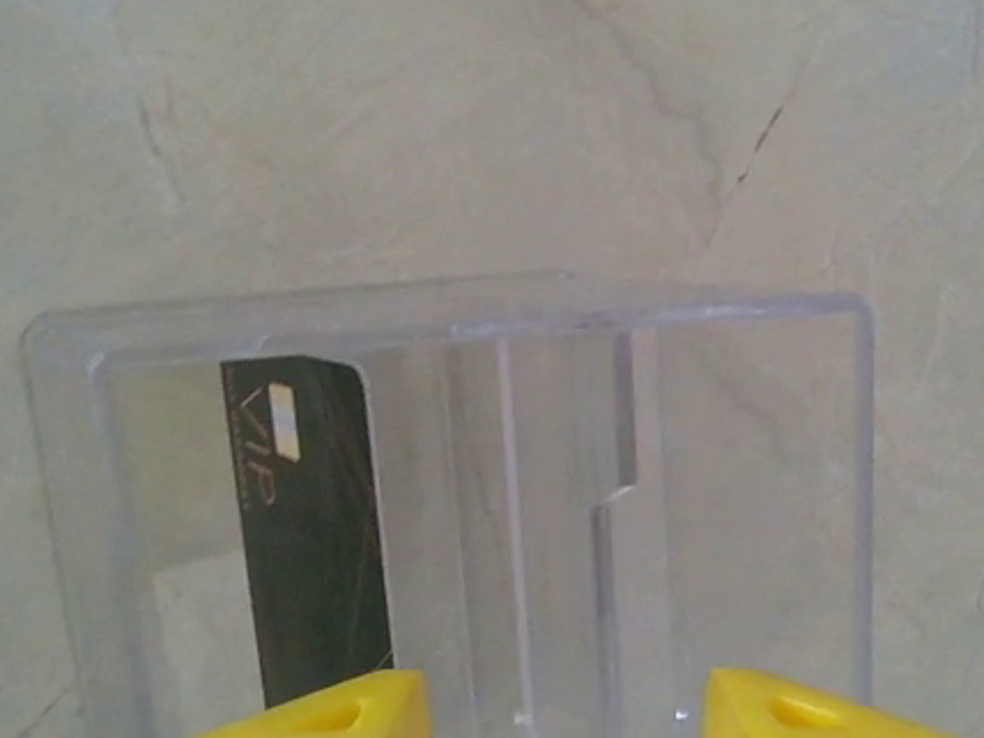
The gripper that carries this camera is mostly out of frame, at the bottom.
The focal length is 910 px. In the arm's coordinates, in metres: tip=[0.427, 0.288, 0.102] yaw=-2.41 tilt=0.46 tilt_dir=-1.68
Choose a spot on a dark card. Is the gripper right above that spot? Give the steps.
Dark card: pixel (311, 511)
Going straight down, the gripper lands at: (411, 499)
Offset right in the image ≈ -0.020 m
Offset up in the image ≈ 0.006 m
Image right, in the arm's axes = (cos(yaw), sin(yaw)) = (cos(-2.41), sin(-2.41)) = (-0.744, -0.668)
Image up, in the arm's axes = (-sin(yaw), cos(yaw)) = (0.668, -0.744)
Move = offset right × image right + offset up × image up = -0.020 × (-0.744, -0.668) + 0.006 × (0.668, -0.744) = (0.019, 0.009) m
New position = tip + move = (0.427, 0.288) + (0.019, 0.009) = (0.446, 0.297) m
Distance to move = √(0.019² + 0.009²) = 0.021 m
Lined up (within 0.02 m)? 0.021 ≥ 0.02, so no
